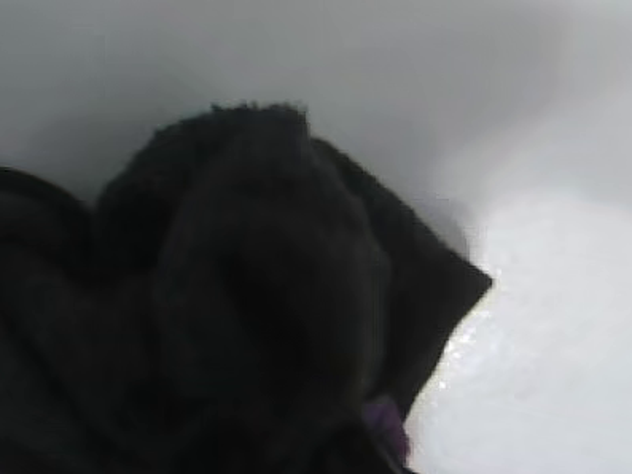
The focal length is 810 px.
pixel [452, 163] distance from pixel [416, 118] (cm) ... 1.1
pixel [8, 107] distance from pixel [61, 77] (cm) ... 1.1
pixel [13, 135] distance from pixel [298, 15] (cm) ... 5.3
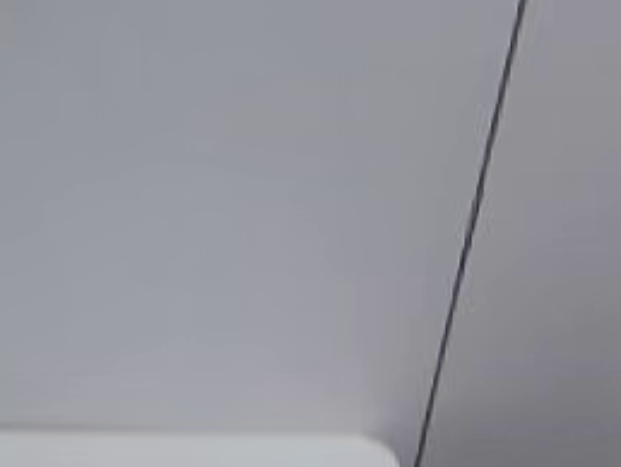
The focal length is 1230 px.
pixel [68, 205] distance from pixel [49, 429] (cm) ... 19.0
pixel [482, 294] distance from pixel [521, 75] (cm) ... 16.1
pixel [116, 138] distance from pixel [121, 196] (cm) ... 4.2
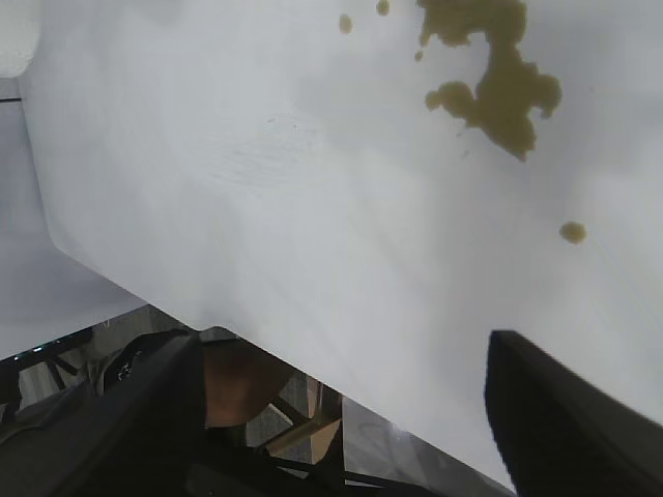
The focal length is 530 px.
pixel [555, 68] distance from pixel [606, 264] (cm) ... 9.8
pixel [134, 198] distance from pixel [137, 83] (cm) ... 12.3
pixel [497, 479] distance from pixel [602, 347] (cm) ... 11.7
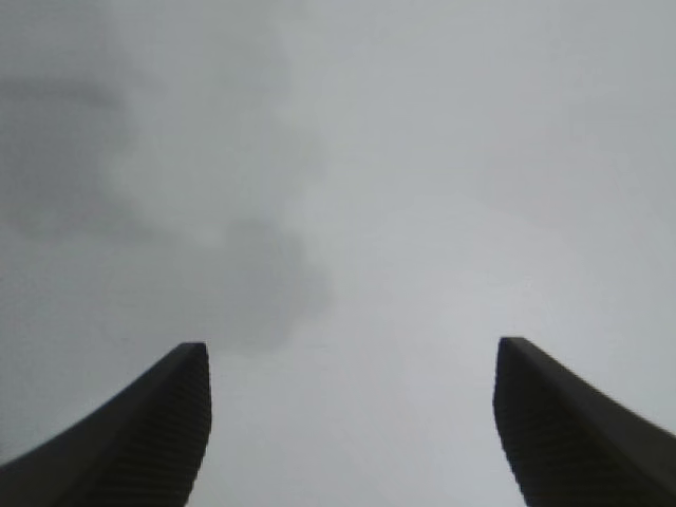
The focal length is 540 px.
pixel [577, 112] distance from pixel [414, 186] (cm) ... 9.6
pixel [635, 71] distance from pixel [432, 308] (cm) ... 16.9
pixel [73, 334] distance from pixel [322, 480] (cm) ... 13.8
